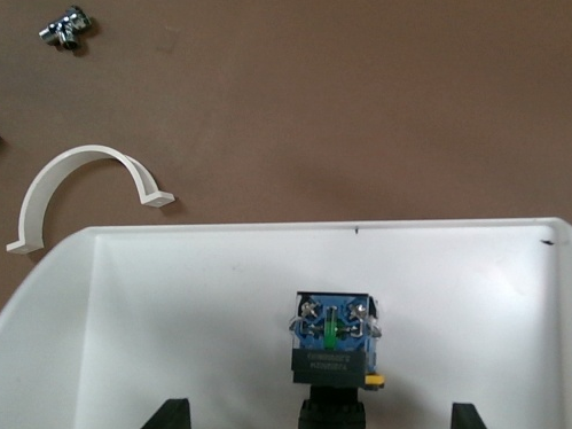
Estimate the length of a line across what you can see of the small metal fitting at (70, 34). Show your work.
Real size ≈ 4.0 cm
Edges: (57, 18), (79, 45)
Size in pixels = sqrt((79 - 57)^2 + (45 - 18)^2) = 35 px
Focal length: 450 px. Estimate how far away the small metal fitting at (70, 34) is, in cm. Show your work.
Depth = focal length * real size / size in pixels = 450 * 4.0 / 35 = 51.4 cm
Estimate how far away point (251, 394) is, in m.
0.230
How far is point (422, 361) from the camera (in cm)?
21.1
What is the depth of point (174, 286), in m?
0.246
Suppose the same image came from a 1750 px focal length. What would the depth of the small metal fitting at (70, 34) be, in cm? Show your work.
Depth = focal length * real size / size in pixels = 1750 * 4.0 / 35 = 200.0 cm
